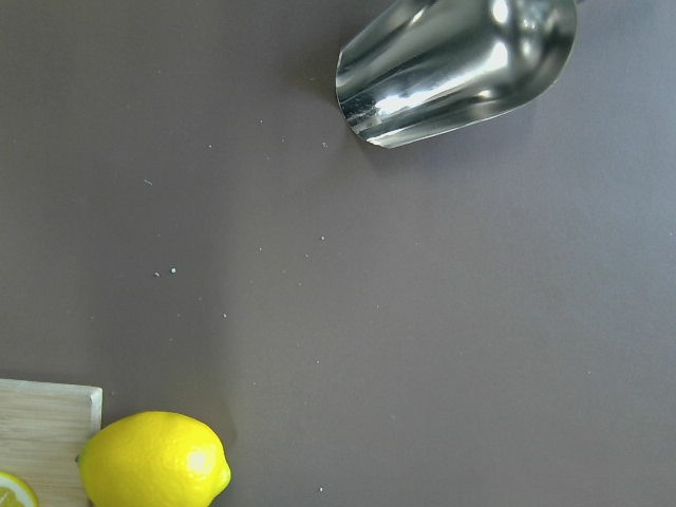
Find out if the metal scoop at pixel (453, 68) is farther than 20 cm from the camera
yes
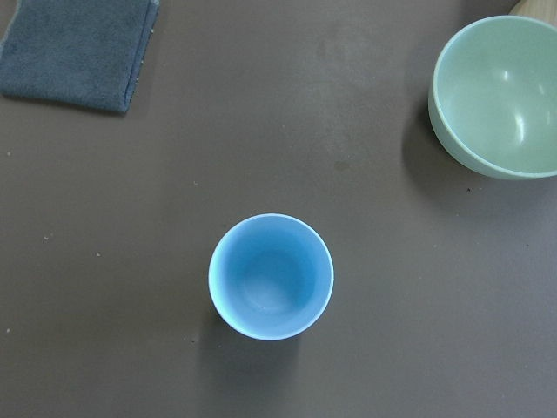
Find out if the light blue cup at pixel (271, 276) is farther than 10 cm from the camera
yes
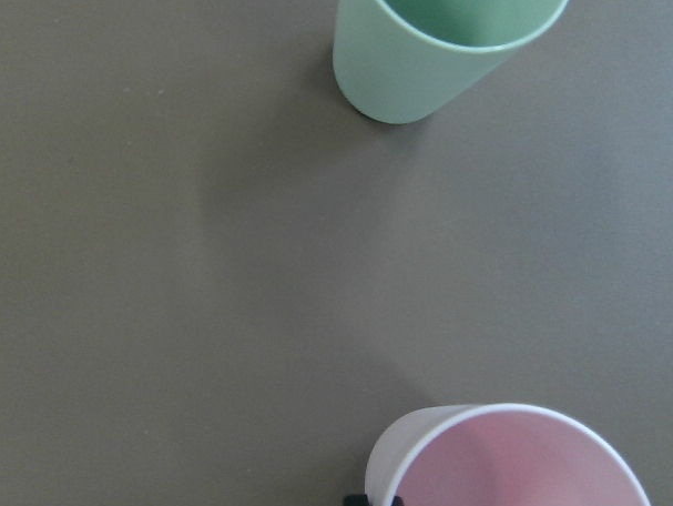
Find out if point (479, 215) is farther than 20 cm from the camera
yes
